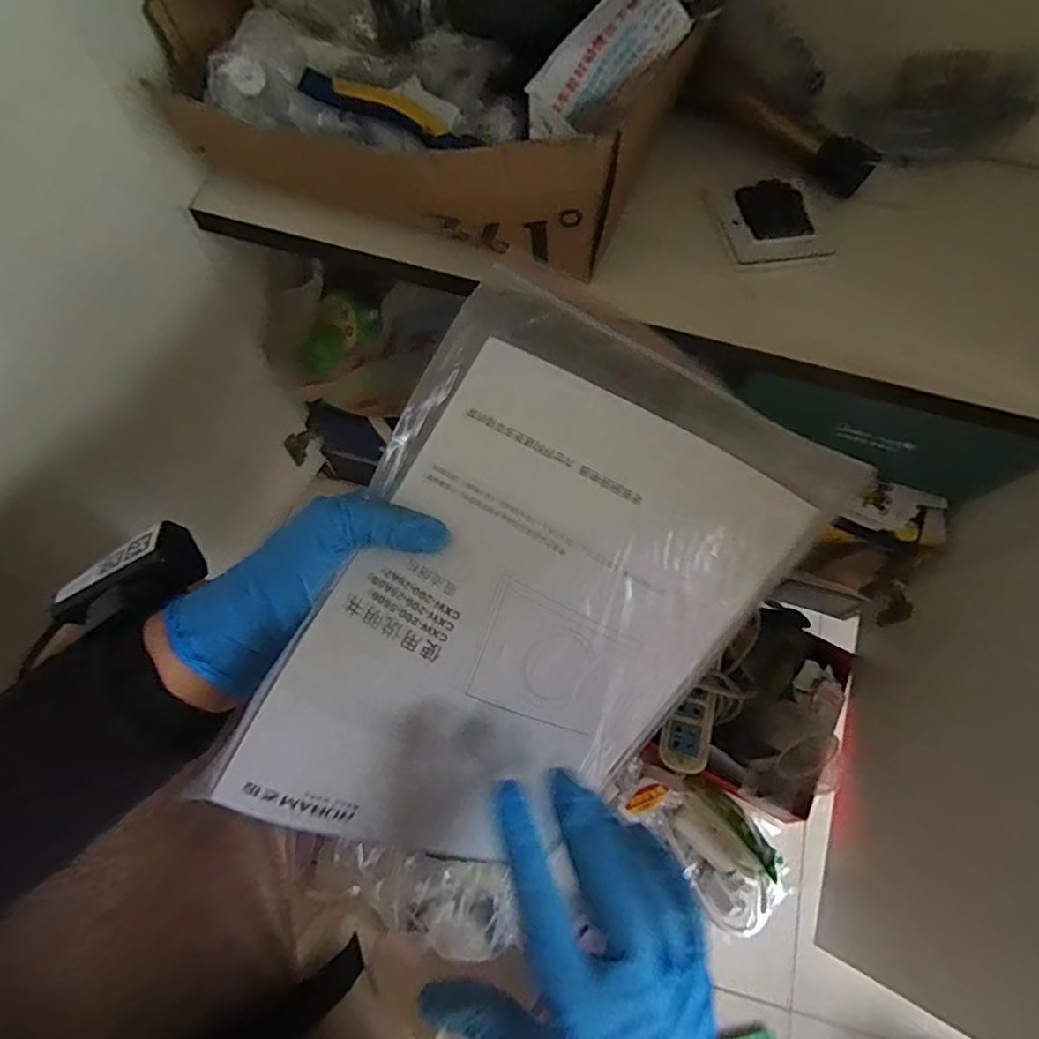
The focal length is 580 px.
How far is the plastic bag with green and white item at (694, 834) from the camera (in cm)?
69.5
